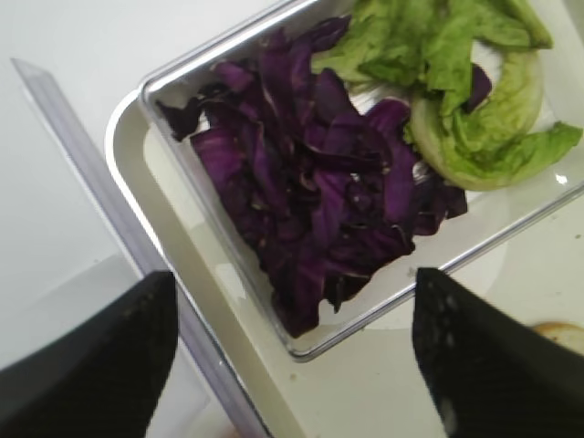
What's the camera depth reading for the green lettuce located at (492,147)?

approx. 8.9 in

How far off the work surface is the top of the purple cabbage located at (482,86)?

approx. 0.6 in

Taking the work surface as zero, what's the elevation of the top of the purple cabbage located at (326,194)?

approx. 1.4 in

